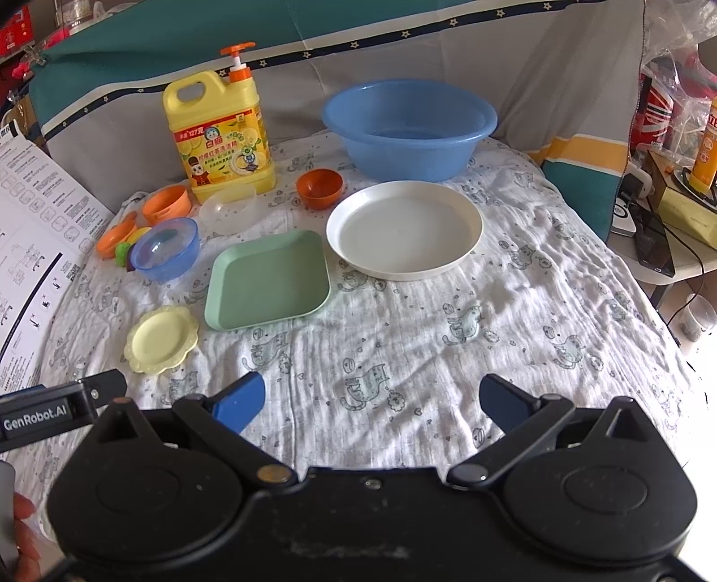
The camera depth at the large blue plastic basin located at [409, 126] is 58.7cm.
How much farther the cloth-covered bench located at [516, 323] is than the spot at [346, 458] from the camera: 6.5cm.
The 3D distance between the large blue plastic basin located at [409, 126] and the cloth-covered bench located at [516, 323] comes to 46.1cm.
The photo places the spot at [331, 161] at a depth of 54.5cm.
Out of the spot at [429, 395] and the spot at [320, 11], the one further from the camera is the spot at [320, 11].
